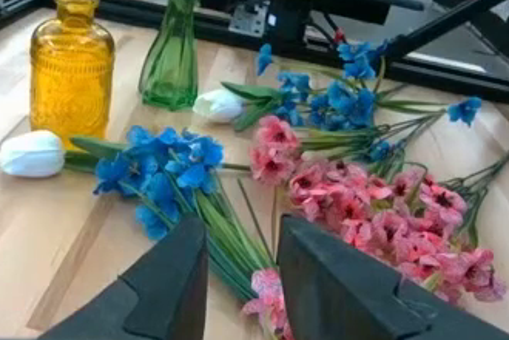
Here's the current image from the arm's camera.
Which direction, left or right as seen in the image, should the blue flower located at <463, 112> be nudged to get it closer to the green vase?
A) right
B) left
B)
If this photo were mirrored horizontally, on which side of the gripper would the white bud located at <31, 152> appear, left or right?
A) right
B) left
A)
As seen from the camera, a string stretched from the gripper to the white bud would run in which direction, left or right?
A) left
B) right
A)
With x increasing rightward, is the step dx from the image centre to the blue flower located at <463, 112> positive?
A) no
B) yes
B)
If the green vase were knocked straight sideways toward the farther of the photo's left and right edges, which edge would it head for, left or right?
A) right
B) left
A)
